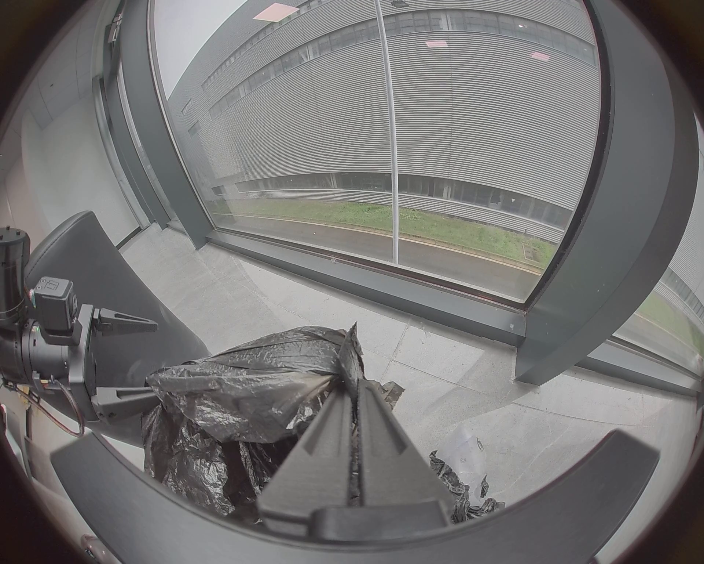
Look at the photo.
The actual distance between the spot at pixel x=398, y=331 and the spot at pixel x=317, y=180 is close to 15.7 in.
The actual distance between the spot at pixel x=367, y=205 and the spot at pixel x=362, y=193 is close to 1.1 in.
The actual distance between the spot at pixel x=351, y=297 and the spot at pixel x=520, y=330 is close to 15.5 in.
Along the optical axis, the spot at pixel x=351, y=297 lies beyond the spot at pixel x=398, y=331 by 3.4 in.
